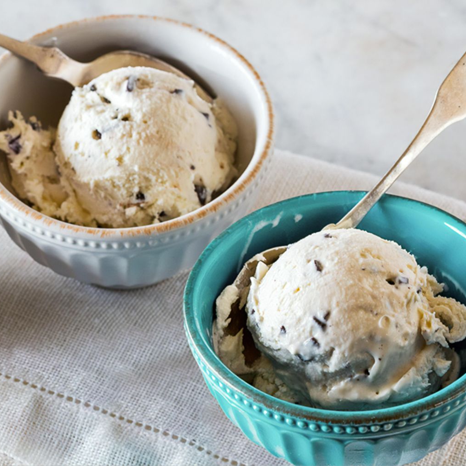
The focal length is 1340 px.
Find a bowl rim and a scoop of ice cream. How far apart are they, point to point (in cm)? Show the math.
Bowl rim: pixel (359, 416), depth ≈ 42.3 cm
Scoop of ice cream: pixel (350, 321), depth ≈ 44.5 cm
Offset in the image plane ≈ 2.8 cm
Depth offset = 44.5 - 42.3 = 2.2 cm
Distance = √(offset in the image plane² + depth offset²) = √(2.8² + 2.2²) = 3.6 cm
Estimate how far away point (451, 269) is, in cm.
48.2
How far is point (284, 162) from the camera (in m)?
0.594
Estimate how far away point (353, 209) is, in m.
0.487
